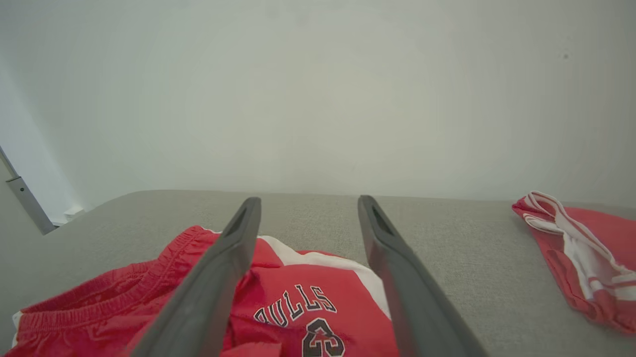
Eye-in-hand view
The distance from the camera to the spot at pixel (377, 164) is 0.55 m.
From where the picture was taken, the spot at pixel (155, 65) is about 0.61 m away.
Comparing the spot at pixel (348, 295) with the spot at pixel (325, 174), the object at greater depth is the spot at pixel (325, 174).
